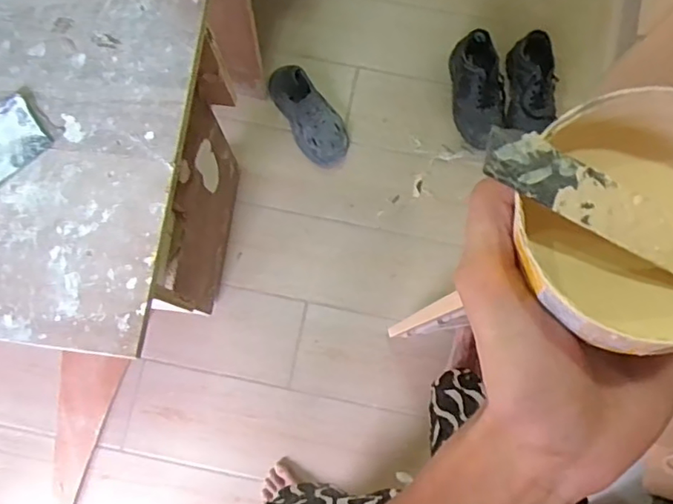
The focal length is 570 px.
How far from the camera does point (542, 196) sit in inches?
7.62

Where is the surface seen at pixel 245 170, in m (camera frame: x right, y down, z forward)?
(-0.219, -0.195, 1.358)

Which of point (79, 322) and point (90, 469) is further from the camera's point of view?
point (90, 469)

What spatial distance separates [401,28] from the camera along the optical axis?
1431 mm

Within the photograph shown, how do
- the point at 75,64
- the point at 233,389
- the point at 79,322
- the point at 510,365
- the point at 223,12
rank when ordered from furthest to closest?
the point at 233,389
the point at 223,12
the point at 75,64
the point at 79,322
the point at 510,365

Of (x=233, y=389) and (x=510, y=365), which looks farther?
(x=233, y=389)

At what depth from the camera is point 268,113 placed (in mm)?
1375

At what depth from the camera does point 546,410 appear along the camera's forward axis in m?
0.202

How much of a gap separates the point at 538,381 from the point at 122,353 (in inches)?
21.03

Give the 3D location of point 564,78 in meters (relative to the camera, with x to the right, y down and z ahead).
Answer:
(0.551, -0.420, 1.394)

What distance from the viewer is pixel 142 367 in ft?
4.099

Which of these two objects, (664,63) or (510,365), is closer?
(510,365)

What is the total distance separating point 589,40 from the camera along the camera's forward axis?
54.36 inches

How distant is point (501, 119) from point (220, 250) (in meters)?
0.723

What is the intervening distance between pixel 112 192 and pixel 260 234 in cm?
65.6

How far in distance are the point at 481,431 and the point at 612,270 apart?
0.078 metres

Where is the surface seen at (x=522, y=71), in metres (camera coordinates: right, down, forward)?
(0.437, -0.426, 1.354)

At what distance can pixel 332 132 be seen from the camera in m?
1.322

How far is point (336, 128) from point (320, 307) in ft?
1.373

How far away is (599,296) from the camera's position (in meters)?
0.210

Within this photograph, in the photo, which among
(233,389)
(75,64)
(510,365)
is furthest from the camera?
(233,389)

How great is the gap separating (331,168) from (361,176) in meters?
0.075

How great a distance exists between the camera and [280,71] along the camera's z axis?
135.7 centimetres
